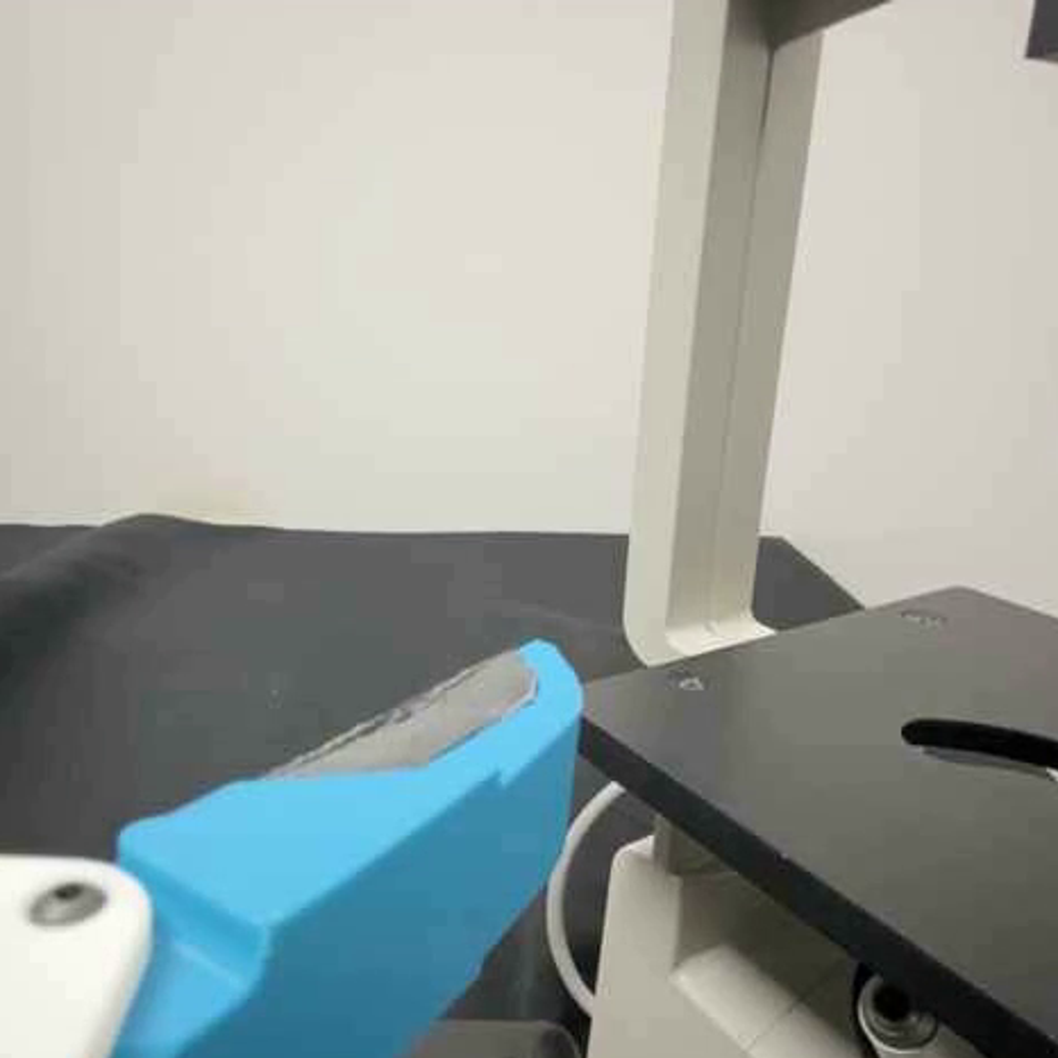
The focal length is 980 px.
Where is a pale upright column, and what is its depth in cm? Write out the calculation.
Position in the image: (714, 318)
Edge pixels: (644, 325), (785, 338)
Size in the image = √((785 − 644)² + (338 − 325)²) = 142 px
Actual size ≈ 4.7 cm
Distance from the camera = focal length × actual size ÷ size in the image = 980 × 4.7 ÷ 142 = 32.4 cm
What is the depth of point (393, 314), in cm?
89.3
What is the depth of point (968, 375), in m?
0.848
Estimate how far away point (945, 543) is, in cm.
90.8
